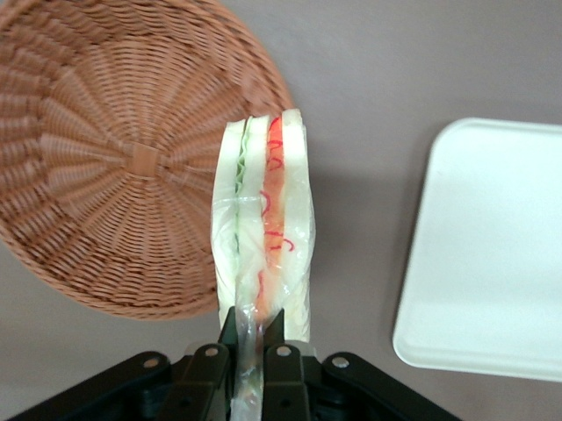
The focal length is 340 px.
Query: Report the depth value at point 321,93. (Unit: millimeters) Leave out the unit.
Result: 313
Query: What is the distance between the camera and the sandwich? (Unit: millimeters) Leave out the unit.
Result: 159
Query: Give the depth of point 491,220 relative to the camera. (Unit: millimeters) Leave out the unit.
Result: 336
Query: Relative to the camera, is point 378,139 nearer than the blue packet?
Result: not in the image
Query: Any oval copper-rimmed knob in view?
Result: no
